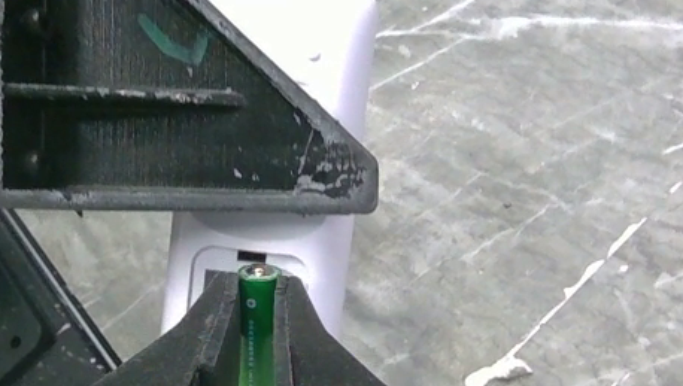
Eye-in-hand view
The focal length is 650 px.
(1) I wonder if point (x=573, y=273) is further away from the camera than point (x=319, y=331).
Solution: yes
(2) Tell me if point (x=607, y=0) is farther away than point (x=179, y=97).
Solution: yes
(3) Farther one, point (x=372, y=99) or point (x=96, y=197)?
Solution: point (x=372, y=99)
